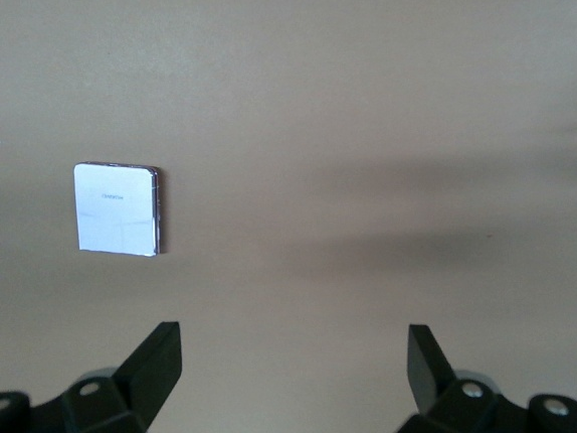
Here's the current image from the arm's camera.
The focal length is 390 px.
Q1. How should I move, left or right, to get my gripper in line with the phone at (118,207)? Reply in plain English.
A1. In this image, the phone at (118,207) sits on the gripper's left.

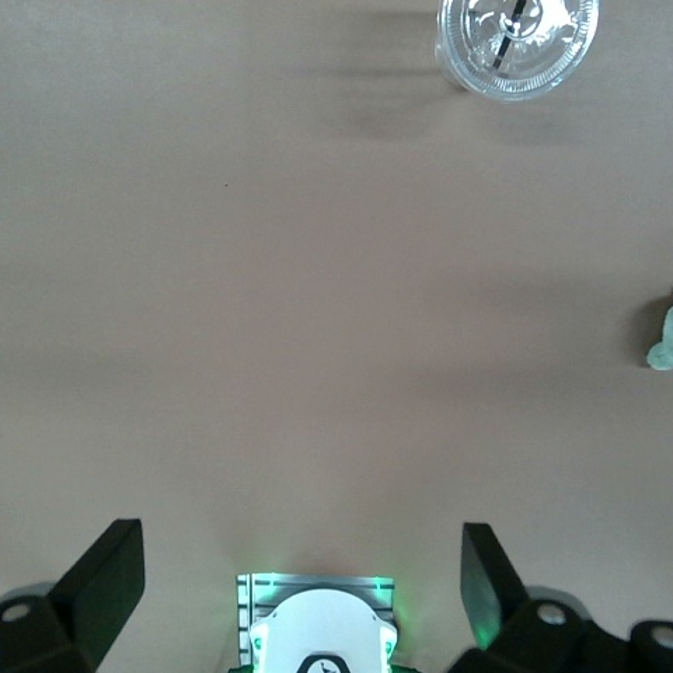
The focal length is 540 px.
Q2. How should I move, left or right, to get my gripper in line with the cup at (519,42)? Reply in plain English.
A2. In this image, the cup at (519,42) sits on the gripper's right.

